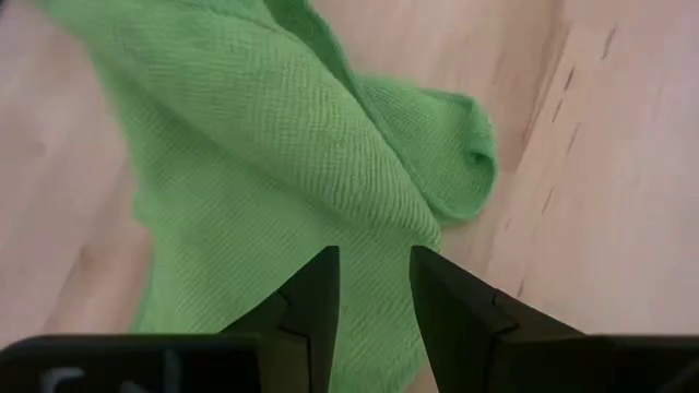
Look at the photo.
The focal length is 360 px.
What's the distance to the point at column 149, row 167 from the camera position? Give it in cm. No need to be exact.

Roughly 17 cm.

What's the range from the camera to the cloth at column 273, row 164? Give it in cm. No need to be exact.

Roughly 14 cm.

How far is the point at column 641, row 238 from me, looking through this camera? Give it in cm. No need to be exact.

Roughly 13 cm.

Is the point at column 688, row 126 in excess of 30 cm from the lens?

No.

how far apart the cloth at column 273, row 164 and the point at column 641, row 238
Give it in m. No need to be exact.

Roughly 0.14 m.

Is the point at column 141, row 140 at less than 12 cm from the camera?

No.

